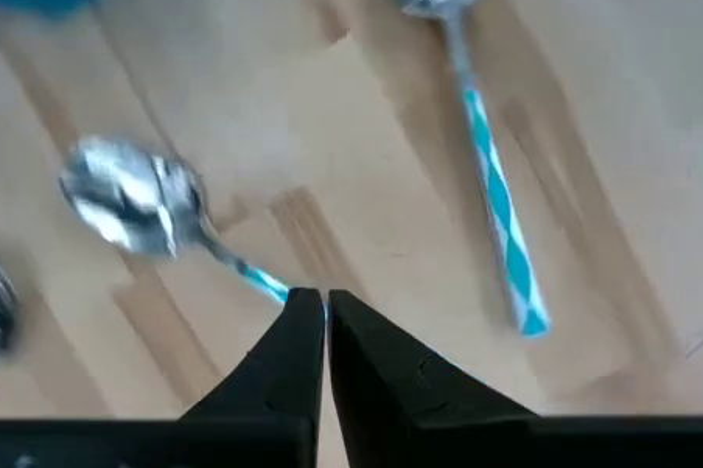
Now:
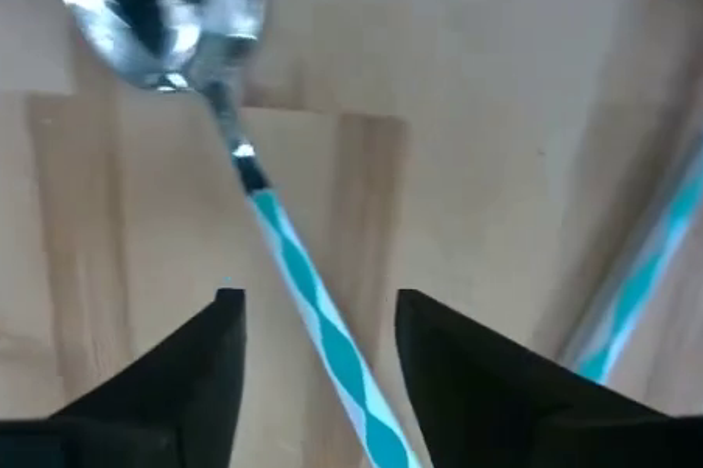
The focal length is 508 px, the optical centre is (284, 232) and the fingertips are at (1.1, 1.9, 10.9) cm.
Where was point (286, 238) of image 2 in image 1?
[277, 289]
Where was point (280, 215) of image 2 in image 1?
[265, 277]
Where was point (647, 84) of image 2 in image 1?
[417, 85]
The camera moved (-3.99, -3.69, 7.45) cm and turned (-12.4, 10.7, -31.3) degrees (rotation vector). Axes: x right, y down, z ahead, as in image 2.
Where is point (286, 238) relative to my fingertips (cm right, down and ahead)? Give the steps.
Match in image 1: (277, 289)
Lens distortion: small
Without the rotation = (277, 289) rotated by (12.4, -10.7, 31.3) degrees = (185, 146)
Parallax in x = 185 - 286 = -101 px
Pixels from centre = 185 - 284 = -99 px
Depth = (focal length * move right - pixels from centre * move ahead) / parallax = (508 * (-3.99) - (-99) * 7.45) / (-101) = (-2026.92 - (-737.55)) / (-101) = -1289.37 / (-101) = 12.8 cm
Right of the camera = (x - centre x) * depth / focal length = (286 - 284) * 12.8 / 508 = 0.1 cm
Down from the camera = (y - centre y) * depth / focal length = (238 - 232) * 12.8 / 508 = 0.2 cm
Offset = (right, down, depth) - fingertips = (0.1, 0.2, 12.8) - (1.1, 1.9, 10.9) = (-1.0, -1.7, 1.9) cm
Would the fingertips close on that exact spot? no
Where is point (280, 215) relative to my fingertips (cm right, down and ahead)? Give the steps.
Match in image 1: (265, 277)
Lens distortion: small
Without the rotation = (265, 277) rotated by (12.4, -10.7, 31.3) degrees = (181, 128)
Parallax in x = 181 - 280 = -99 px
Pixels from centre = 181 - 284 = -103 px
Depth = (focal length * move right - pixels from centre * move ahead) / parallax = (508 * (-3.99) - (-103) * 7.45) / (-99) = (-2026.92 - (-767.35)) / (-99) = -1259.57 / (-99) = 12.7 cm
Right of the camera = (x - centre x) * depth / focal length = (280 - 284) * 12.7 / 508 = -0.1 cm
Down from the camera = (y - centre y) * depth / focal length = (215 - 232) * 12.7 / 508 = -0.4 cm
Offset = (right, down, depth) - fingertips = (-0.1, -0.4, 12.7) - (1.1, 1.9, 10.9) = (-1.2, -2.3, 1.8) cm
Would the fingertips close on that exact spot? no
